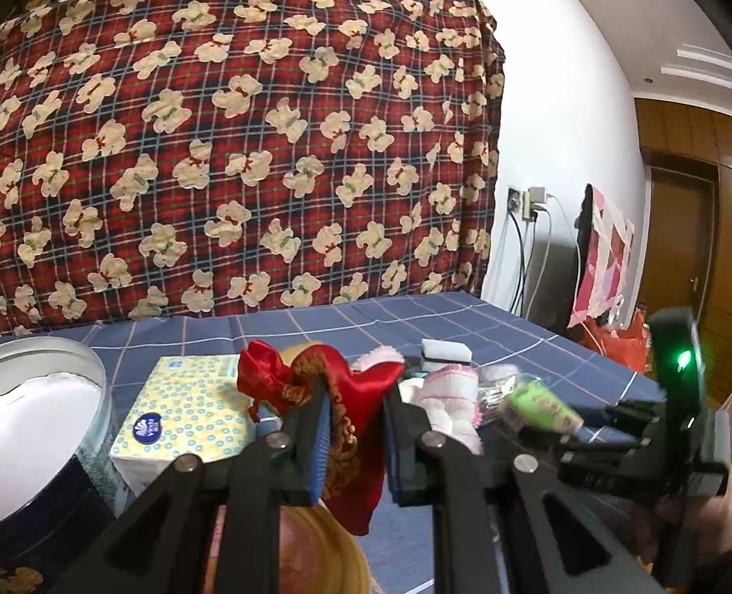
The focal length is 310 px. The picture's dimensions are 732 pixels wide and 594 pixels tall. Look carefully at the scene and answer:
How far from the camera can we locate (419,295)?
2.246 feet

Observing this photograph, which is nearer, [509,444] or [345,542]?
[345,542]

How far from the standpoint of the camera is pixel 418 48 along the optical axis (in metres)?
0.502

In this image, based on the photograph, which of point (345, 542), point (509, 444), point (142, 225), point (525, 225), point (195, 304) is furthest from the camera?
point (525, 225)

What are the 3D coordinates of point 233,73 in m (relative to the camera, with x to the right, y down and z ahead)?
(-0.199, -0.345, 0.337)

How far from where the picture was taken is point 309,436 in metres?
0.079

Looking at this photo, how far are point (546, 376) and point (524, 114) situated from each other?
2.717 ft

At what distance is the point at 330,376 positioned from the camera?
4.23 inches

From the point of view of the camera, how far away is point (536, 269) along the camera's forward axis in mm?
881

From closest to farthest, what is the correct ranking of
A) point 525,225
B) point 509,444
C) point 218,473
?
point 218,473 < point 509,444 < point 525,225

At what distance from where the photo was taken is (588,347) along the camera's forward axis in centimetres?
81.9

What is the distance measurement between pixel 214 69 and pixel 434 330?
56.0 cm

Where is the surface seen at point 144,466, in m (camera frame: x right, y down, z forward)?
(-0.130, 0.099, 0.121)

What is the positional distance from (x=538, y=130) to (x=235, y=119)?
92.5 centimetres

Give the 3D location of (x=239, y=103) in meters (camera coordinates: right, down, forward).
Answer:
(-0.190, -0.299, 0.365)

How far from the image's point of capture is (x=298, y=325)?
0.467 m

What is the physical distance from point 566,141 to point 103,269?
1414 mm

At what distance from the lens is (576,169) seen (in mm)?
935

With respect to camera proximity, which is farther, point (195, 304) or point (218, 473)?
point (195, 304)

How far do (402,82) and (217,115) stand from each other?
384 millimetres

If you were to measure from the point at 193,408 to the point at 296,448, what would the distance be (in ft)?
0.455

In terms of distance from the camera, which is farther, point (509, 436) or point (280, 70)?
point (280, 70)

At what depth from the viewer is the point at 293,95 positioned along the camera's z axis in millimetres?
412
